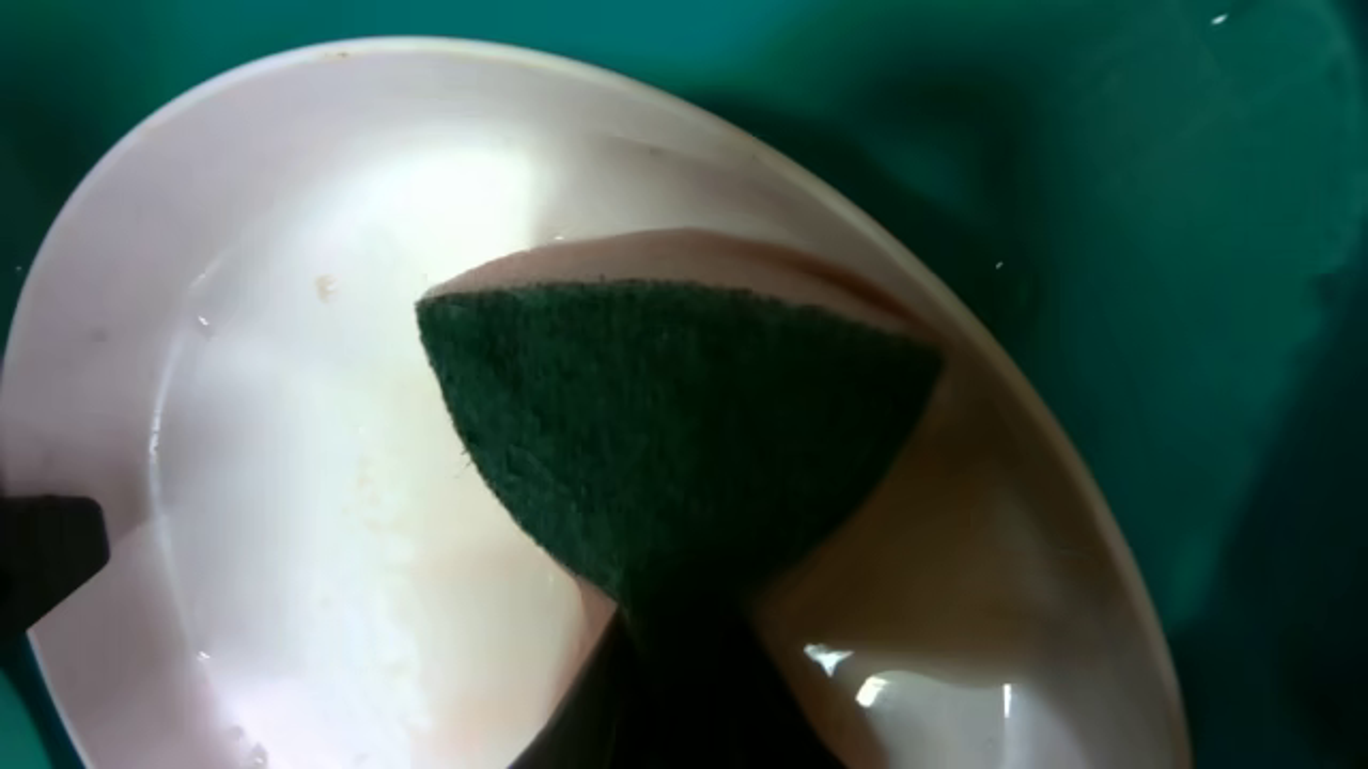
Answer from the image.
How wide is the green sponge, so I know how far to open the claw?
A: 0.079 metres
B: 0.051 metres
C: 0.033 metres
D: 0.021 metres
B

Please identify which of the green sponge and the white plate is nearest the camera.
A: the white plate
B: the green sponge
B

